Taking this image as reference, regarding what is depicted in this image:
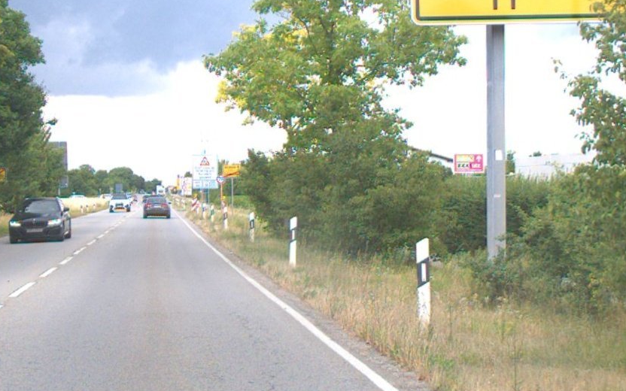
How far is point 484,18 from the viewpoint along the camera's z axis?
1799 centimetres

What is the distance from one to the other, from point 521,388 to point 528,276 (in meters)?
7.61

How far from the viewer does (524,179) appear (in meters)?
31.7

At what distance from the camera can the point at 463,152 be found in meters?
39.4

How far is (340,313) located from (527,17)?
565 centimetres

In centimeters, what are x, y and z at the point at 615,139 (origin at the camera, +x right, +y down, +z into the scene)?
(243, -43, 1022)

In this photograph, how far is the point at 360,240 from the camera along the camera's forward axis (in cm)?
2507

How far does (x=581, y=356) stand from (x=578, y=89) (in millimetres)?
2167

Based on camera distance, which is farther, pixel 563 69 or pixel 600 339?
pixel 600 339

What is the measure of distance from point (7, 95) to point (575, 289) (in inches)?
1459

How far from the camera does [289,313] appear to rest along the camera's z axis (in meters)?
15.6

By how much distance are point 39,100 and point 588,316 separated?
1613 inches

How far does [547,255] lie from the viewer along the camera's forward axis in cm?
1594

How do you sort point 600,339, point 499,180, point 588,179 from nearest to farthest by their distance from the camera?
point 588,179 → point 600,339 → point 499,180

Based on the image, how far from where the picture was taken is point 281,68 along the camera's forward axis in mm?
25931

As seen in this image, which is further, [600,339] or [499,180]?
[499,180]

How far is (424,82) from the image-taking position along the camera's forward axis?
29009 millimetres

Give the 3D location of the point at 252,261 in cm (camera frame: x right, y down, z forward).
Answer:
(-135, 137, 2672)

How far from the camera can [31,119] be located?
50461mm

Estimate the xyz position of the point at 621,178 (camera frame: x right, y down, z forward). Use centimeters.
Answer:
(252, -13, 1041)

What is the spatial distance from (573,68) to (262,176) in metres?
27.5

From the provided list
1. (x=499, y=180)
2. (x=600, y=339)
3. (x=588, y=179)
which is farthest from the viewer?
(x=499, y=180)
